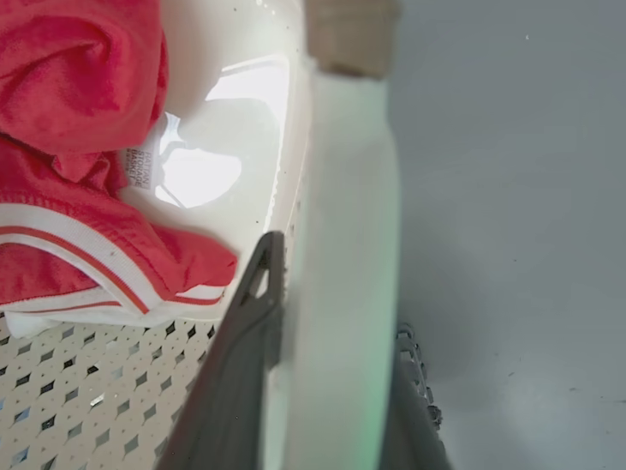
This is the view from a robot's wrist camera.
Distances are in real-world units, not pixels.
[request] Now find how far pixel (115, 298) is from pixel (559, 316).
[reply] 465 millimeters.
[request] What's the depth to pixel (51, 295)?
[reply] 214 millimeters.
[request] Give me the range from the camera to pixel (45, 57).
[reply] 173 millimeters.
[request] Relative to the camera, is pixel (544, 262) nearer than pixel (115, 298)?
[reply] No.
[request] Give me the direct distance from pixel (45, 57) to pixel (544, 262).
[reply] 476 millimeters.
